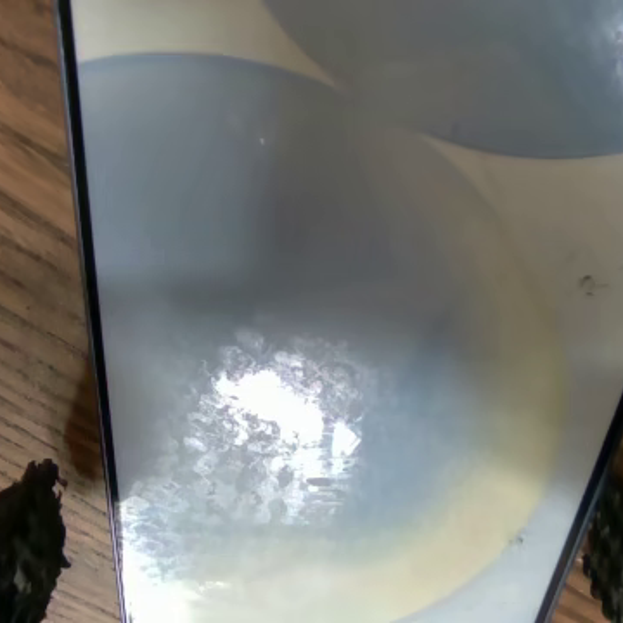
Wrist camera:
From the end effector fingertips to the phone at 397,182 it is 5.6 centimeters.
